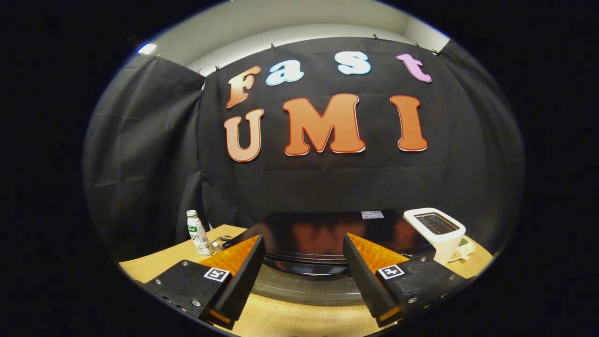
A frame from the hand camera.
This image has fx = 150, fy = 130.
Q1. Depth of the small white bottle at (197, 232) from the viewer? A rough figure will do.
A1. 0.35 m

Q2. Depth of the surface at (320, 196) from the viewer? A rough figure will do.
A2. 0.63 m

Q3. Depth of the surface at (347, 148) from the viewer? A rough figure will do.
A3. 0.58 m

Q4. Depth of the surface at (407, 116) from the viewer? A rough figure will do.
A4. 0.50 m

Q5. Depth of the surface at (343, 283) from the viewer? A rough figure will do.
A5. 0.23 m

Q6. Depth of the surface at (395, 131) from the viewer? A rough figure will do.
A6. 0.52 m

